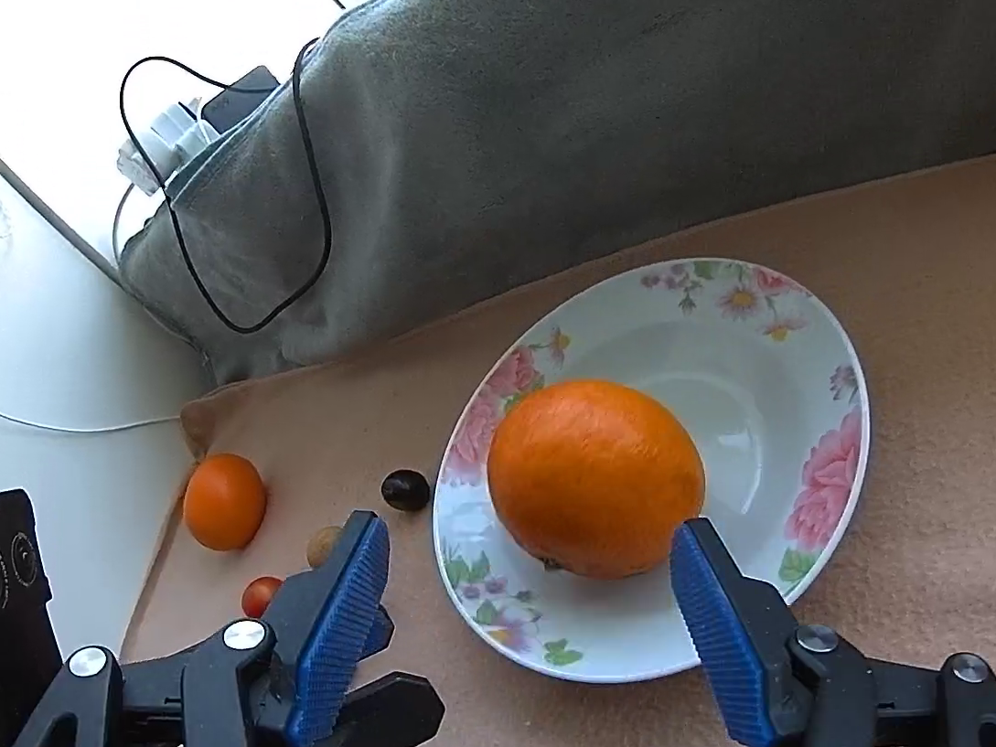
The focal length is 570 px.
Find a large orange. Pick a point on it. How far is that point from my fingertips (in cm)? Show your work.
Where the fingertips would meet: pixel (528, 537), depth ≈ 12.9 cm
Large orange: pixel (594, 470), depth ≈ 16.3 cm
Ahead = object depth - fingertip depth = 16.3 - 12.9 = 3.4 cm
Right of the fingertips ≈ 1.9 cm
Down from the fingertips ≈ -1.1 cm
Total distance = sqrt(ahead^2 + right^2 + down^2) = sqrt(3.4^2 + 1.9^2 + (-1.1)^2) = 4.0 cm
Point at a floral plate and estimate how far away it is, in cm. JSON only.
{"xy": [756, 368], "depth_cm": 20.7}
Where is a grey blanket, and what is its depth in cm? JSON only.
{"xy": [782, 4], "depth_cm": 16.5}
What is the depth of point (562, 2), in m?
0.19
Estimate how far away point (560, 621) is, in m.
0.18
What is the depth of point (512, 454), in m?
0.18
